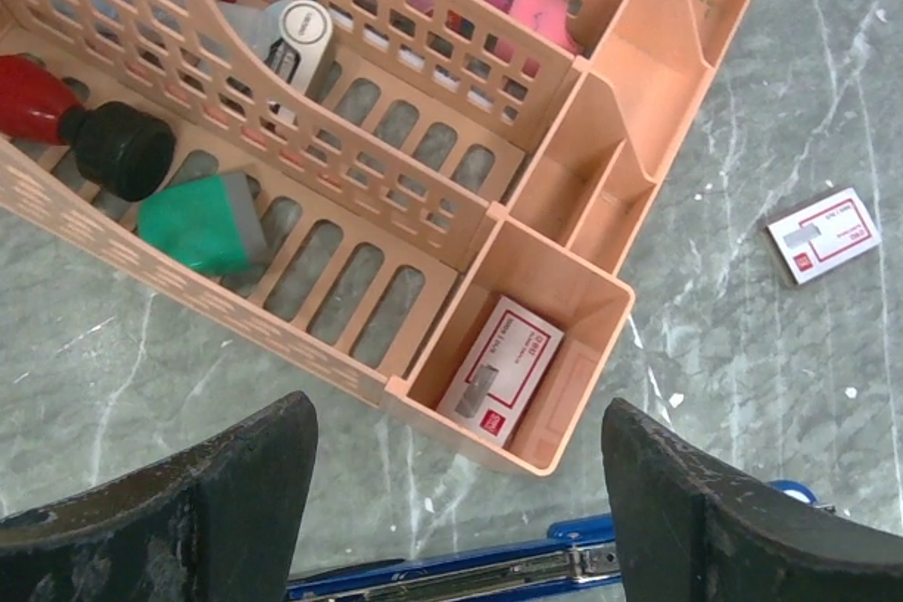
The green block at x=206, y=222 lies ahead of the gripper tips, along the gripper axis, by 13.9cm.
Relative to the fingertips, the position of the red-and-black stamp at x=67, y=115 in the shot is higher.
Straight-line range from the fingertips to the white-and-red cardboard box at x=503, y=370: 16.4cm.
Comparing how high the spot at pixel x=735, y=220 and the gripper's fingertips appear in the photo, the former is higher.
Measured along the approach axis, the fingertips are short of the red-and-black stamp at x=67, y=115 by 16.8cm.
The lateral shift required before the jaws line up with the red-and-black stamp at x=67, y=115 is 18.0cm to the left.
